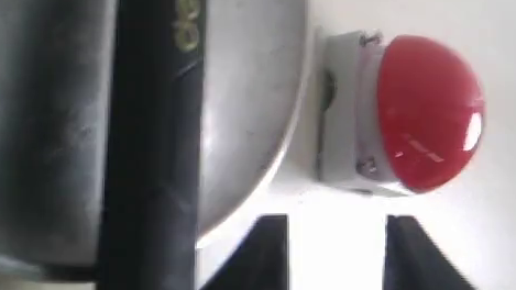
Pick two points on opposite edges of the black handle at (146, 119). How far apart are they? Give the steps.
Actual size ~ 2.4 cm
Endpoints: (111, 116), (200, 124)
Size in pixels = sqrt((200 - 111)**2 + (124 - 116)**2) = 89 px
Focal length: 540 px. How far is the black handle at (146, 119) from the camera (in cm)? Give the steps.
Distance = focal length * actual size / size in pixels = 540 * 2.4 / 89 = 14.6 cm
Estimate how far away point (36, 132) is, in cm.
15.8
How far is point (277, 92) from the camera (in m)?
0.245
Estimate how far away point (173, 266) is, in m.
0.145
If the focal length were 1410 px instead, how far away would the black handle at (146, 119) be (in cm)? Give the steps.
Distance = focal length * actual size / size in pixels = 1410 * 2.4 / 89 = 38.0 cm
